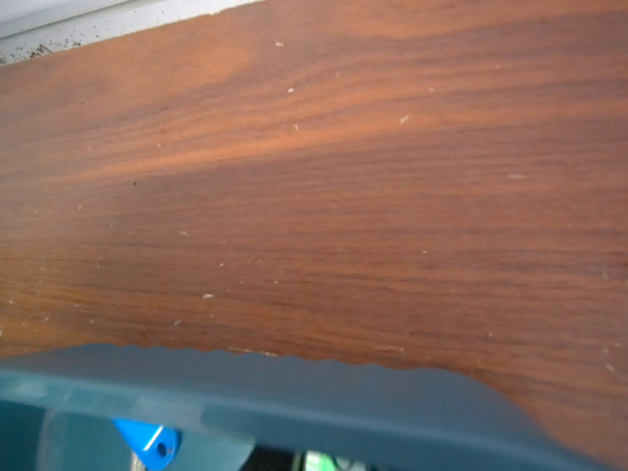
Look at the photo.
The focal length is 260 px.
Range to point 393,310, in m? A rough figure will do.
It's about 0.10 m away.
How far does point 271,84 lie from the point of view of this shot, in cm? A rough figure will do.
Looks like 14 cm.
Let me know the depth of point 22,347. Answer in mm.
It's roughly 163 mm from the lens.
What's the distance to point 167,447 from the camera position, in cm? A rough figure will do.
About 12 cm.
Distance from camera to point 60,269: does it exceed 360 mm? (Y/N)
N.
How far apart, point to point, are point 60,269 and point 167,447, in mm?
Roughly 120 mm.
